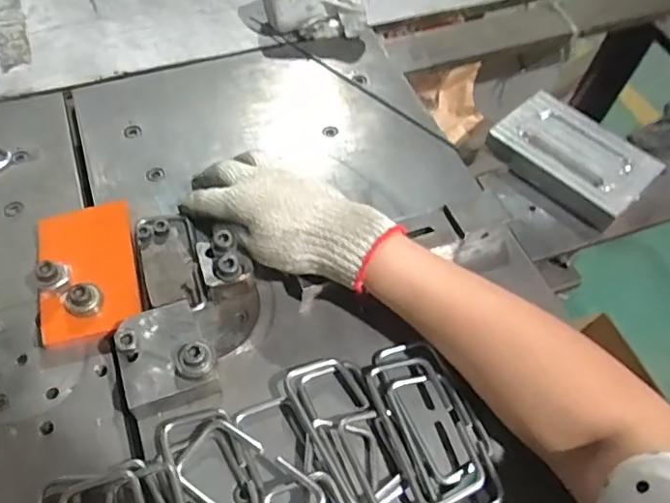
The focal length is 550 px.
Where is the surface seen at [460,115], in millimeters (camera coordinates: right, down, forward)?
(332, -359, 1469)

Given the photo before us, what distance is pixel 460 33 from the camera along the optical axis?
74.6 cm

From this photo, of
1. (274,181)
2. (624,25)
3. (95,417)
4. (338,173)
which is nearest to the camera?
(95,417)

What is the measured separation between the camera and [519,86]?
2.844 ft

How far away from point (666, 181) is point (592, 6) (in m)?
0.479

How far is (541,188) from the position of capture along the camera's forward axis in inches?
21.37

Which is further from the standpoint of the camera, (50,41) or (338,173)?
(50,41)

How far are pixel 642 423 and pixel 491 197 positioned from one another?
226 mm

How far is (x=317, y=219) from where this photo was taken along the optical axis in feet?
1.368

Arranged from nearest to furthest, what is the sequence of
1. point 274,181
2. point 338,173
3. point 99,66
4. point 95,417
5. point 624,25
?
1. point 95,417
2. point 274,181
3. point 338,173
4. point 99,66
5. point 624,25

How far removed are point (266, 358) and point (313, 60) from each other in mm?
368

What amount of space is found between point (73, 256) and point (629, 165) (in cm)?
52.0

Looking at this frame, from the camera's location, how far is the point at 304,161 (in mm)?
556

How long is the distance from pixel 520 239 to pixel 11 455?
0.465 m

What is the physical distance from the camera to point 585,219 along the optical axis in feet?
1.744

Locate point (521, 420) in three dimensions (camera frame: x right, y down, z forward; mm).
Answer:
(127, 115, 381)

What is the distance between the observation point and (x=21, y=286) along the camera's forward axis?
445mm

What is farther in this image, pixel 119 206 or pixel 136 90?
pixel 136 90

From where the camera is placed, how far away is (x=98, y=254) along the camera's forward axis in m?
0.458

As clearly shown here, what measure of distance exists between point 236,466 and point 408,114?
1.280 ft

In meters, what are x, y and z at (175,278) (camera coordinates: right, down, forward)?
(-0.129, 0.021, 0.437)

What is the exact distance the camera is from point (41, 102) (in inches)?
22.44

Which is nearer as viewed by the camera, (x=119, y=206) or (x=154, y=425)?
(x=154, y=425)
